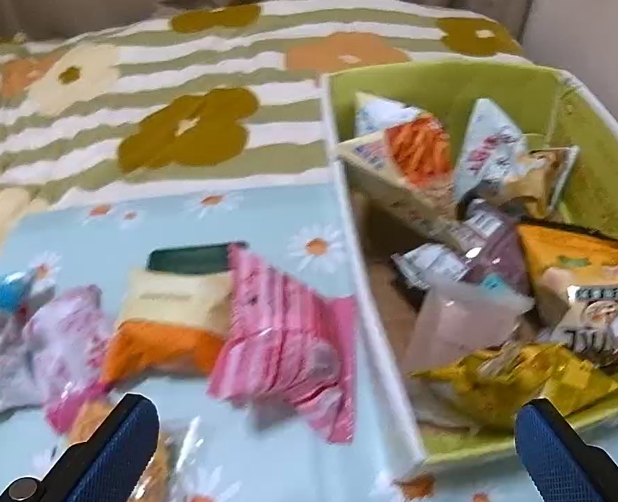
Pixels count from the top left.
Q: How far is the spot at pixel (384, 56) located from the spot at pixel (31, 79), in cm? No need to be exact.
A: 99 centimeters
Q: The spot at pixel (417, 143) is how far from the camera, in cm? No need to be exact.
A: 29 centimeters
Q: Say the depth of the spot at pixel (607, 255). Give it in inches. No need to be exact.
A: 10 inches
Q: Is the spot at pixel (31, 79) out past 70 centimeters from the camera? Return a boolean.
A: True
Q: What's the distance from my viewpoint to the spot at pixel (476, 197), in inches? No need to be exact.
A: 14 inches
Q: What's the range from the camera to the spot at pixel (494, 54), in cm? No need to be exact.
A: 95 centimeters
